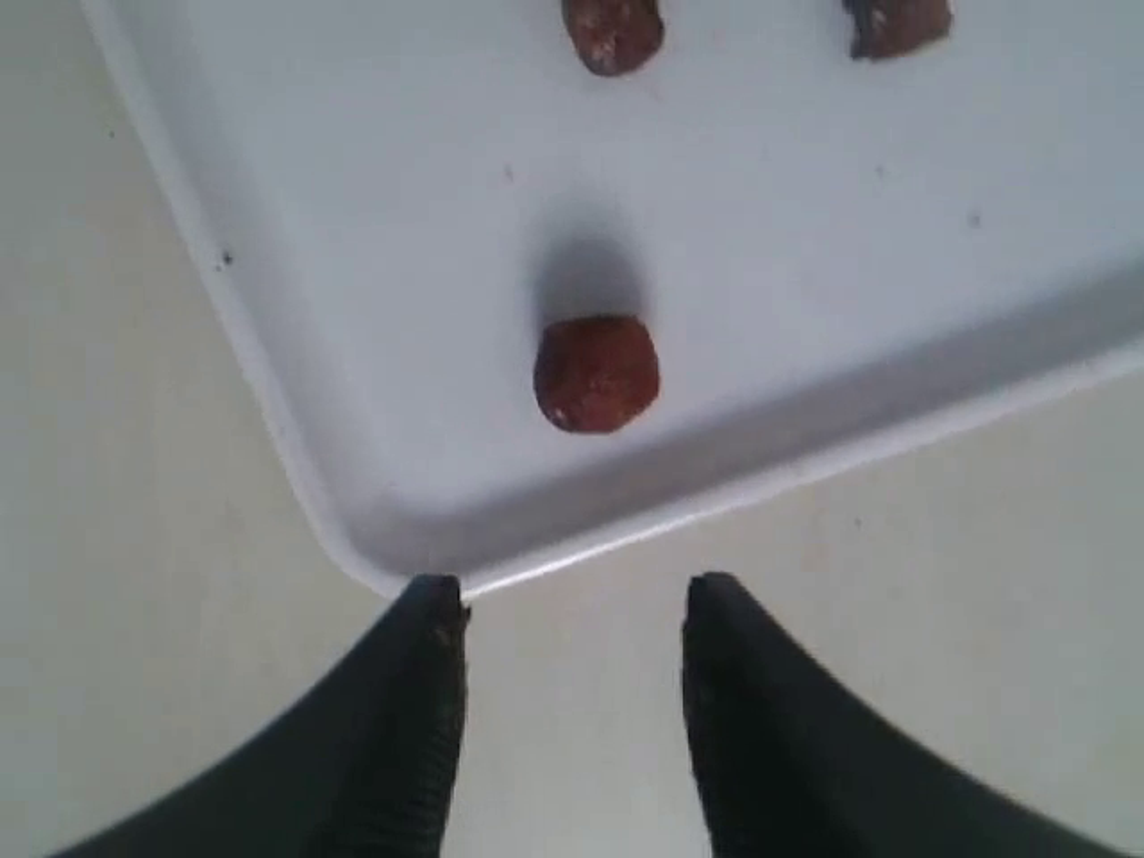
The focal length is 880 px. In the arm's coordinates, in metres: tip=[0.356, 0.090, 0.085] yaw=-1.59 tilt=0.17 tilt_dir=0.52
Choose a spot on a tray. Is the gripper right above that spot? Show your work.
Tray: at (871, 260)
Going straight down, the gripper lands at: (603, 443)
Error right in the picture: about 0.061 m
Error up in the picture: about 0.046 m
Picture right, in the arm's axes = (cos(yaw), sin(yaw)) = (cos(-1.59), sin(-1.59)) = (-0.019, -1.000)
Picture up, in the arm's axes = (-sin(yaw), cos(yaw)) = (1.000, -0.019)
Move = error right * picture right + error up * picture up = 0.061 * (-0.019, -1.000) + 0.046 * (1.000, -0.019) = (0.045, -0.062) m
New position = tip + move = (0.356, 0.090) + (0.045, -0.062) = (0.401, 0.028) m
Distance to move = sqrt(0.045^2 + (-0.062)^2) = 0.077 m
Lined up (within 0.02 m)? 0.077 >= 0.02, so no
